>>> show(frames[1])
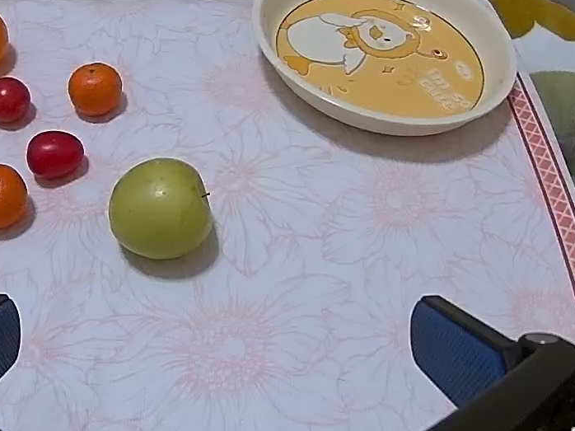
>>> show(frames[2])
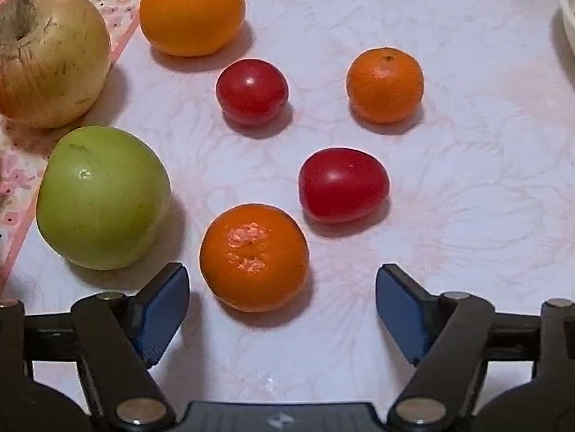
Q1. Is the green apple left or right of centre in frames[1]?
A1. Left.

